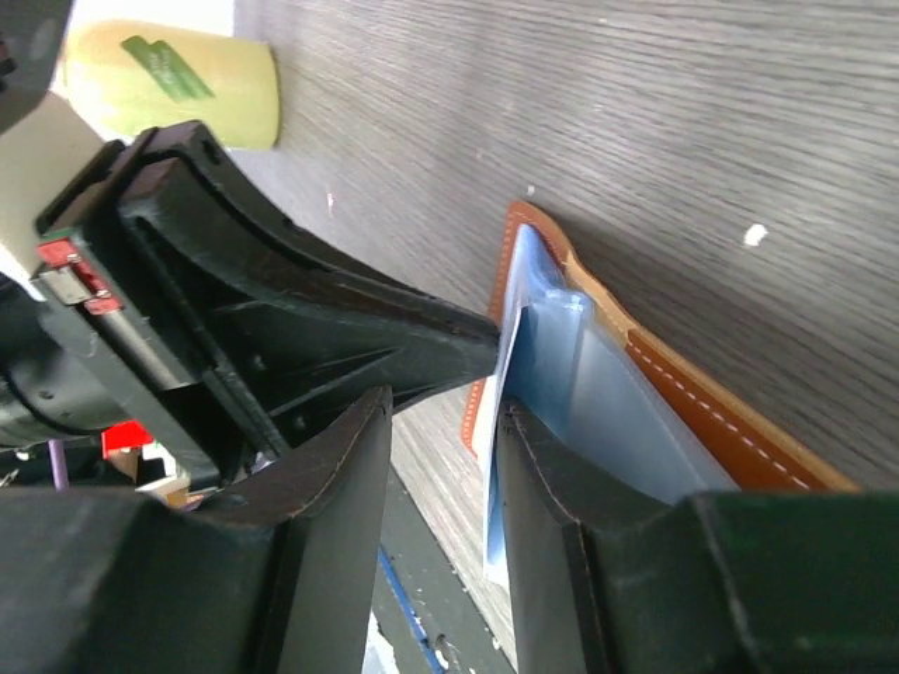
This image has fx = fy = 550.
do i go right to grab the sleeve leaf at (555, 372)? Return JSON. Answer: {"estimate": true}
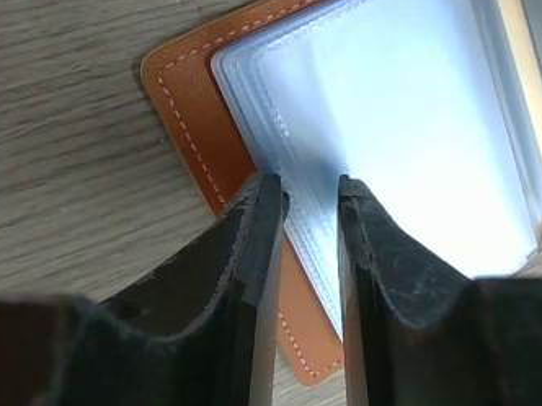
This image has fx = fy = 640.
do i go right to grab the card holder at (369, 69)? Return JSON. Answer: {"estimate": true}
